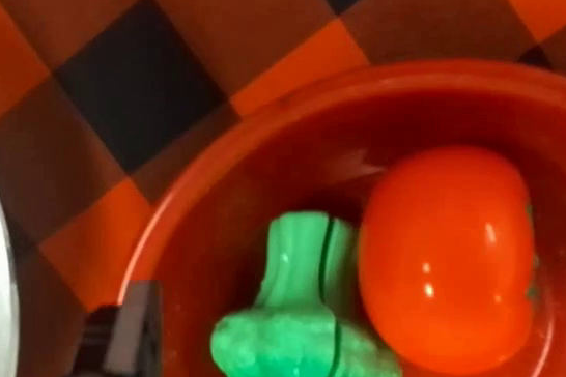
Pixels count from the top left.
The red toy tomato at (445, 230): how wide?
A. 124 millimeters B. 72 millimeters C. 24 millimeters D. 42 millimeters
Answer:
D.
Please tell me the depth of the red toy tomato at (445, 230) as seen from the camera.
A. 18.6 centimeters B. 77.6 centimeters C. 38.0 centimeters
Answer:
A.
